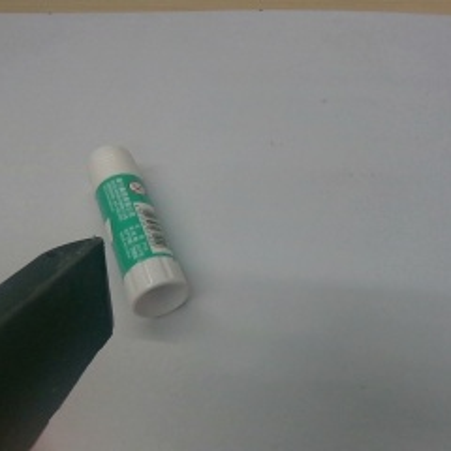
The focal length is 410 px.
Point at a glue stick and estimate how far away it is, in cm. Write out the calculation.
Pixel: (136, 230)
Opposite edges: (111, 238), (161, 222)
Span in the image = √((161 − 111)² + (238 − 222)²) = 52 px
Actual span ≈ 2.3 cm
Depth = focal length × actual span ÷ span in the image = 410 × 2.3 ÷ 52 = 18.1 cm
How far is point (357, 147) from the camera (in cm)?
23.8
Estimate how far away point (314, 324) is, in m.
0.176
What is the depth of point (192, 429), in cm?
15.4
